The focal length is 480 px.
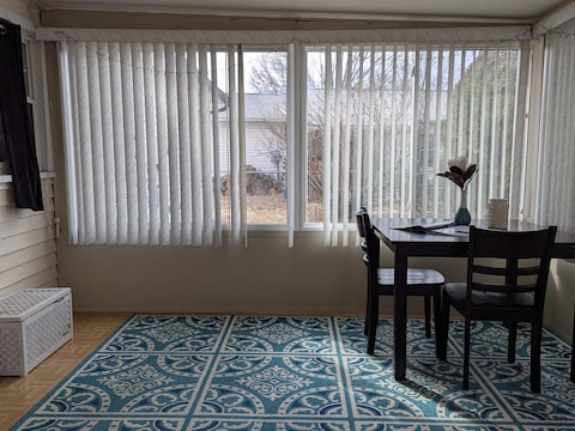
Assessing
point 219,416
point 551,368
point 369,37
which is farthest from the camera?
point 369,37

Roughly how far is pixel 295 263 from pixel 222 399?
1.56 metres

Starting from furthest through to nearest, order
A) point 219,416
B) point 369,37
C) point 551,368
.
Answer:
point 369,37
point 551,368
point 219,416

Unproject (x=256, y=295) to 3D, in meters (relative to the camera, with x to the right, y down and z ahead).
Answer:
(-0.25, 0.66, 3.96)

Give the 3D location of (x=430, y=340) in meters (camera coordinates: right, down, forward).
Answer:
(1.00, 0.87, 3.33)

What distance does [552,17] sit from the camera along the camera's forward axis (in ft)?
10.7

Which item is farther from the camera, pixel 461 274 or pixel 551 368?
pixel 461 274

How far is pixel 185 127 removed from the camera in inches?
145

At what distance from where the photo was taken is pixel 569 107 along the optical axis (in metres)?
3.11

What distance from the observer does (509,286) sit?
2.50 metres

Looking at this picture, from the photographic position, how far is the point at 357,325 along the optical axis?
3.64m

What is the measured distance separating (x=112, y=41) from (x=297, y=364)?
2.71 m

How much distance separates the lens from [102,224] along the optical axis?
382 centimetres

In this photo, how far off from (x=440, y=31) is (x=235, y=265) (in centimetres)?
240

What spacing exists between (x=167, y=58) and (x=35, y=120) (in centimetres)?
111

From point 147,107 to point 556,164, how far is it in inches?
117

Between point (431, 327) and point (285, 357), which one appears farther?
point (431, 327)

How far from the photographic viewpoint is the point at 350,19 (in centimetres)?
366

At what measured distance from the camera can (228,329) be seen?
355 centimetres

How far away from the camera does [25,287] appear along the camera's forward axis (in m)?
3.46

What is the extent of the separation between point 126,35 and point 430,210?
2.67 m

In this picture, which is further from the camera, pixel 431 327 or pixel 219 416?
pixel 431 327

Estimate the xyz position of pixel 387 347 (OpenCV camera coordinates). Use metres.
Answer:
(0.67, 0.89, 3.19)
